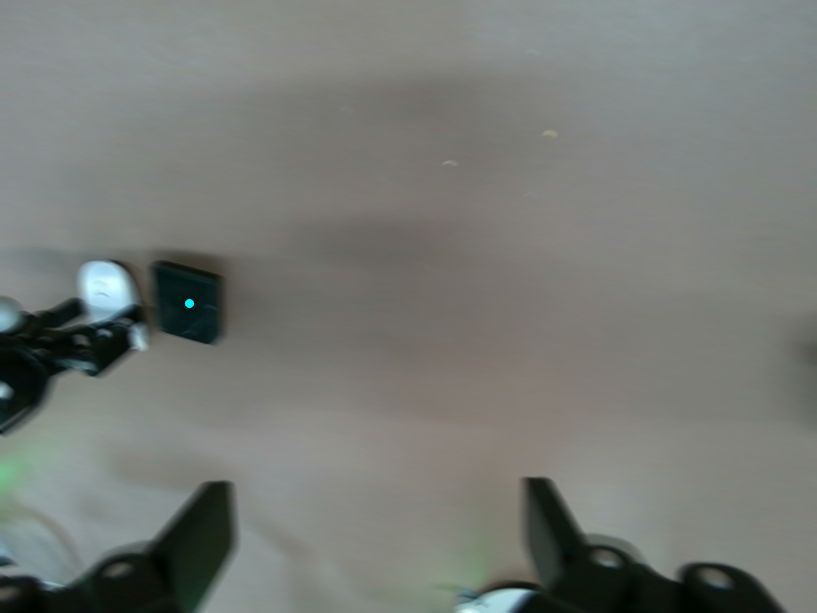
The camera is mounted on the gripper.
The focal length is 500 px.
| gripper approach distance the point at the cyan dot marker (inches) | 14 |
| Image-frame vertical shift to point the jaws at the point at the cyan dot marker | up |
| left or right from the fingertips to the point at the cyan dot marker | left |
